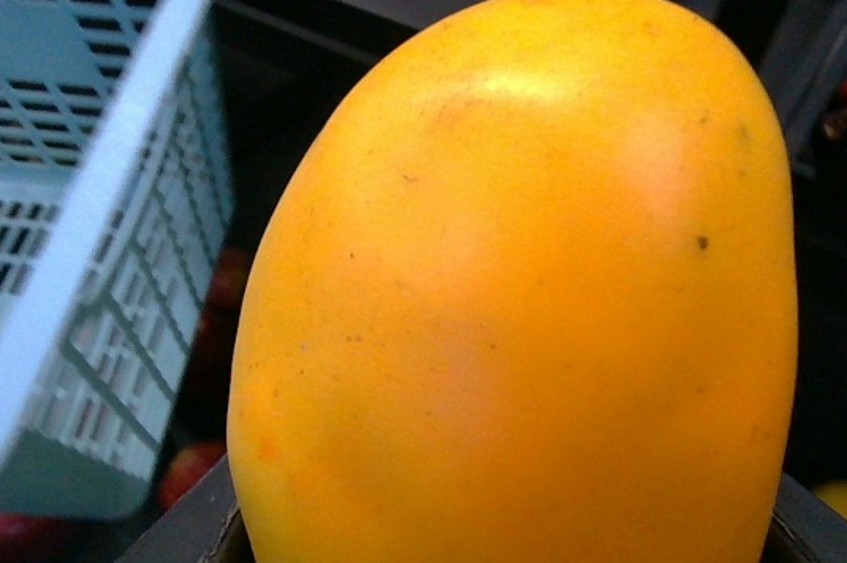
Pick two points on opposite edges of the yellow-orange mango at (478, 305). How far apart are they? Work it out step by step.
True size ≈ 6.3 cm
Edges: (243, 305), (797, 305)
Size in the image = 797 − 243 = 554 px
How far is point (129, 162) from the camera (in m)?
0.218
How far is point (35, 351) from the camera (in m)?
0.184
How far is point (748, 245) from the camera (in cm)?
6.3
